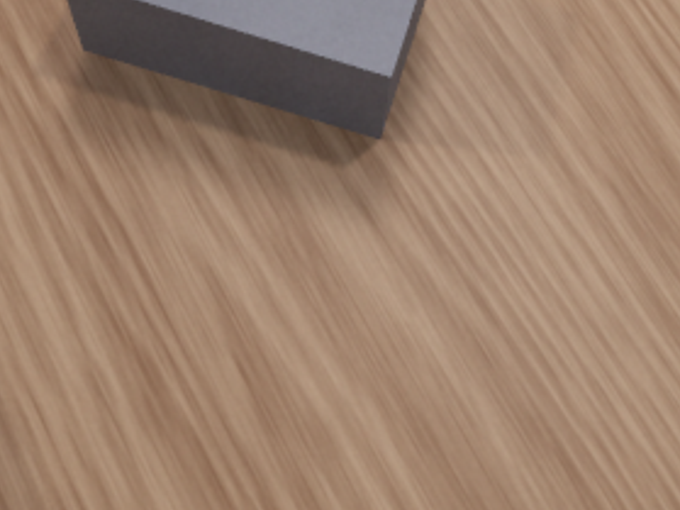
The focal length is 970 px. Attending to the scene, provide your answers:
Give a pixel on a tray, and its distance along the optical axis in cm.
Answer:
(534, 347), 16.1 cm

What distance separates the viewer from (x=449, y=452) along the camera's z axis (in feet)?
0.50

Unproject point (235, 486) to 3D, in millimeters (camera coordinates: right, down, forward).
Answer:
(-16, 35, 150)

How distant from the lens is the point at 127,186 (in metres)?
0.17

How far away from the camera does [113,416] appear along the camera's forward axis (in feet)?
0.50

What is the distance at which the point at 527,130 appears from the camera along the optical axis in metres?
0.18

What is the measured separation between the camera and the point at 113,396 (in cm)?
15.5

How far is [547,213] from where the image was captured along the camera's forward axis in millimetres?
171

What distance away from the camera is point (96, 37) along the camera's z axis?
0.572 ft

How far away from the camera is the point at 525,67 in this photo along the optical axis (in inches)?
7.23
